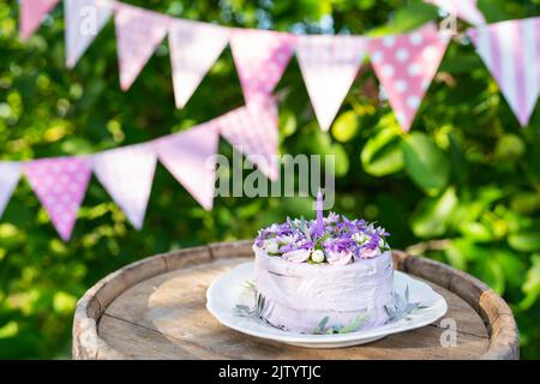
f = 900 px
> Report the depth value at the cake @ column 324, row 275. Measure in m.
1.044 metres
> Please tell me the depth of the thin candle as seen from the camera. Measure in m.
1.095 metres
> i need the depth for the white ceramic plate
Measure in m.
1.054 metres
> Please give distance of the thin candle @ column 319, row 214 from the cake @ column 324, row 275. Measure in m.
0.086 metres
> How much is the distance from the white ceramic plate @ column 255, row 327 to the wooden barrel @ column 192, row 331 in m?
0.087 metres
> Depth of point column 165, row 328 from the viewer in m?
1.104 metres
